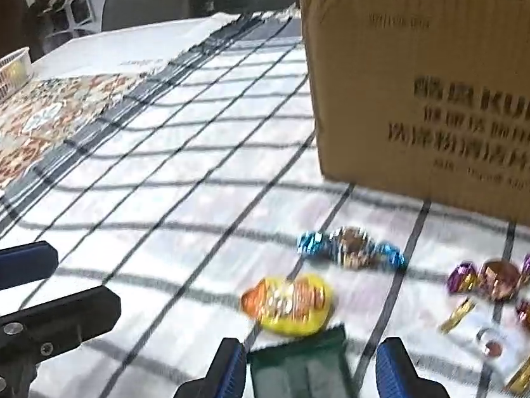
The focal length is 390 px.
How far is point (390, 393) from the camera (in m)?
0.098
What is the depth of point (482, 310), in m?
0.202
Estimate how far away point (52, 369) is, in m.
0.199
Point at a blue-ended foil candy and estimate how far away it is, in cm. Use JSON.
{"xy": [352, 246], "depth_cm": 22.6}
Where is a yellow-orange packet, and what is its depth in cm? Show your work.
Pixel: (289, 305)
Edges: (240, 310), (335, 303)
Size in pixels = √((335 − 240)² + (310 − 303)²) = 95 px
Physical size ≈ 5.0 cm
Distance = focal length × physical size ÷ size in pixels = 390 × 5.0 ÷ 95 = 20.5 cm
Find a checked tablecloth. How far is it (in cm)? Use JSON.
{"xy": [153, 212], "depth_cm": 28.9}
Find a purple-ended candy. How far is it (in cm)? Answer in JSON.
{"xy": [495, 279], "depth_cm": 19.9}
